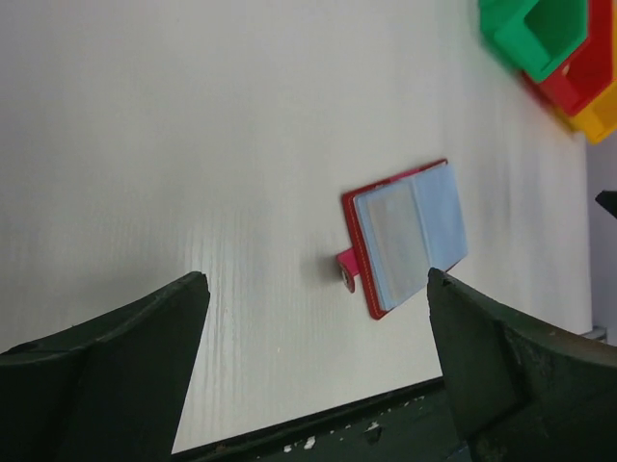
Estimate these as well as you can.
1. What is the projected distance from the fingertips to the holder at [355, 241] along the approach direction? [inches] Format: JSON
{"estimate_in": 3.9}
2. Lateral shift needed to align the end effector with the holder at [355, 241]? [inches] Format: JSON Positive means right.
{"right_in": 1.2}
